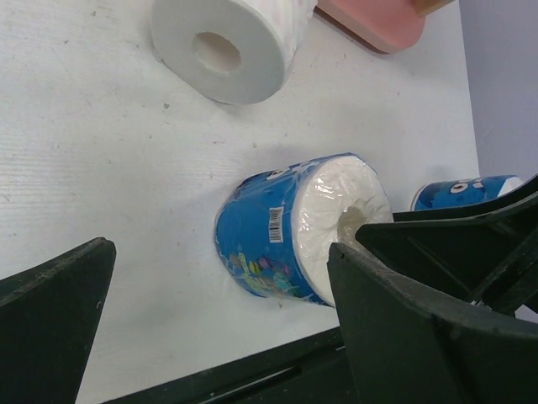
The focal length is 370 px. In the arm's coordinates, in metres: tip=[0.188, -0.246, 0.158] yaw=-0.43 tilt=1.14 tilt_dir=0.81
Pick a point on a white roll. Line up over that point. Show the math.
White roll: pixel (227, 41)
Where the gripper would land: (111, 252)
Gap right in the picture ≈ 0.054 m
Gap up in the picture ≈ 0.153 m
Picture right, in the arm's axes = (cos(yaw), sin(yaw)) = (cos(-0.43), sin(-0.43)) = (0.909, -0.417)
Picture up, in the arm's axes = (-sin(yaw), cos(yaw)) = (0.417, 0.909)
Move = gap right × picture right + gap up × picture up = 0.054 × (0.909, -0.417) + 0.153 × (0.417, 0.909) = (0.113, 0.117) m
Target = tip + move = (0.188, -0.246) + (0.113, 0.117) = (0.301, -0.129) m
Distance to move = √(0.113² + 0.117²) = 0.163 m
Already lined up (within 0.02 m)? 0.163 ≥ 0.02, so no
